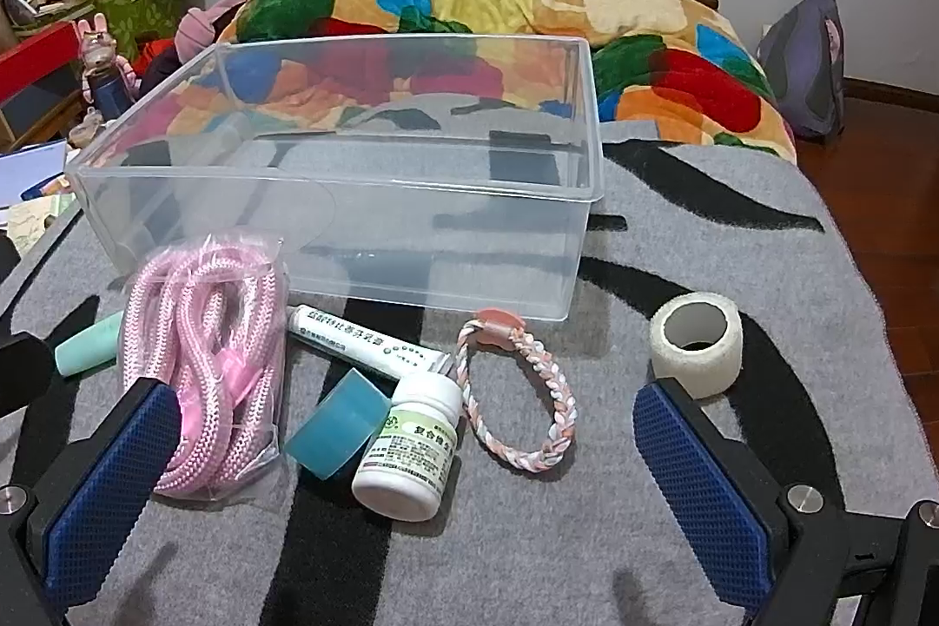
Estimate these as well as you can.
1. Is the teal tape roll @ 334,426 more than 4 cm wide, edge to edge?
No
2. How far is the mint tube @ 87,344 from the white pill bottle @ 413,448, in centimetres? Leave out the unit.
17.5
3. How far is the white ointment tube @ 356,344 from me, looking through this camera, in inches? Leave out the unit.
8.5
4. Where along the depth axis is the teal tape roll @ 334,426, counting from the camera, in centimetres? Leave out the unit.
16.4
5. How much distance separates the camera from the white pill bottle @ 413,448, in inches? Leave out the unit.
6.3
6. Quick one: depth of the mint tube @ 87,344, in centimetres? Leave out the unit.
23.0
